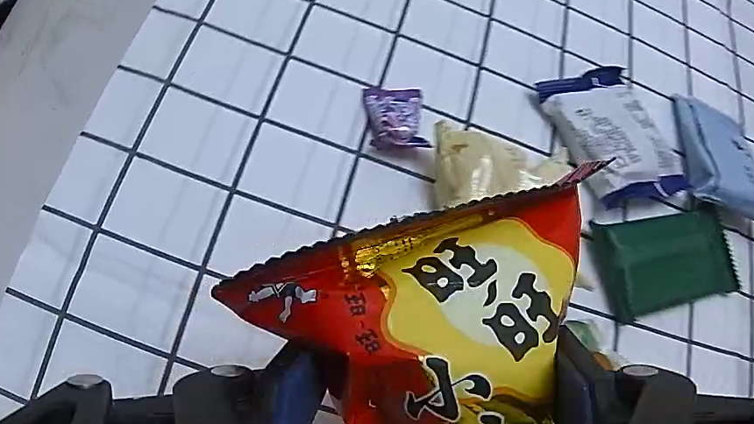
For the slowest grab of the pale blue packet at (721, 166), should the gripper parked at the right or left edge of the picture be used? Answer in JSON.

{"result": "left"}

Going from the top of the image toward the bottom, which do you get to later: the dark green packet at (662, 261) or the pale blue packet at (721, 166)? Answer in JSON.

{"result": "the dark green packet"}

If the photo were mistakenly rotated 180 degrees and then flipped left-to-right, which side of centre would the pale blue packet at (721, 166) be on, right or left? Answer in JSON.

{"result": "right"}

